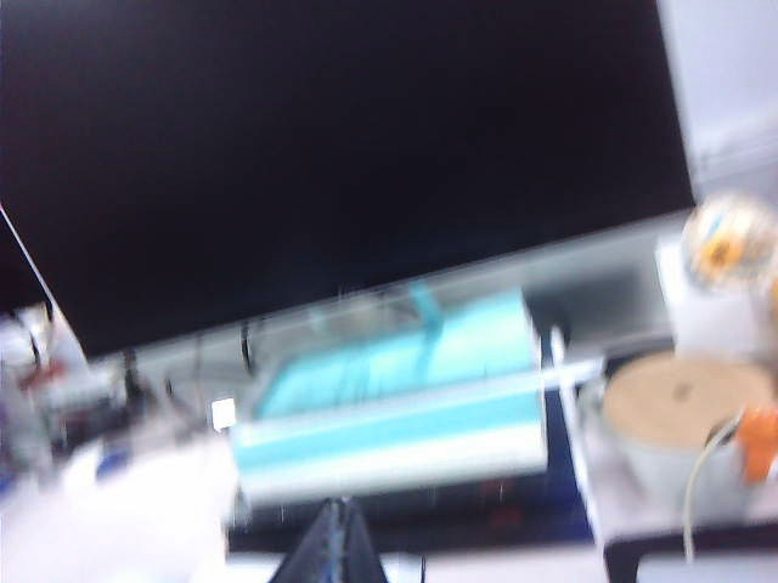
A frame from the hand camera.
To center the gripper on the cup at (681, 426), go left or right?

Confirmed: right.

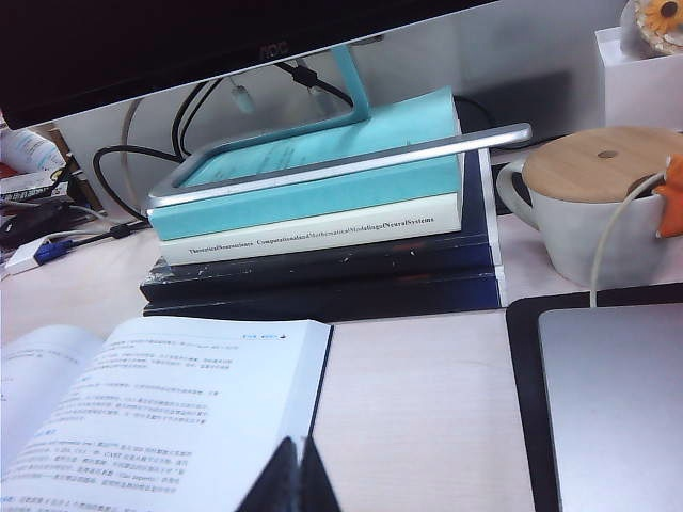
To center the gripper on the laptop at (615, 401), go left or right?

Confirmed: right.

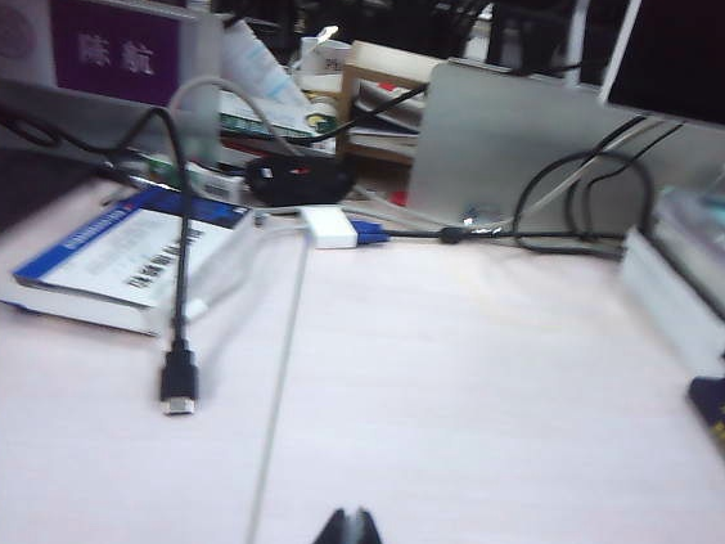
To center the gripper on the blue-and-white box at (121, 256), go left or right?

Confirmed: left.

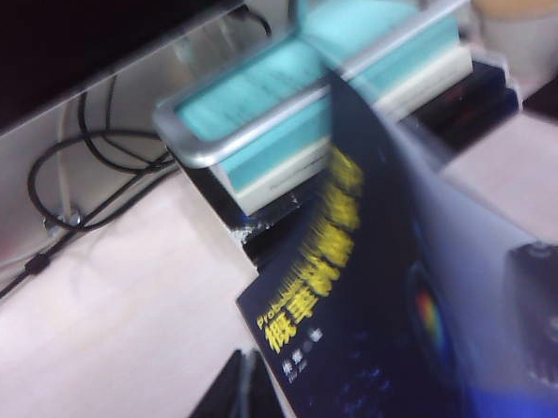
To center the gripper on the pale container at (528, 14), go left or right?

Confirmed: right.

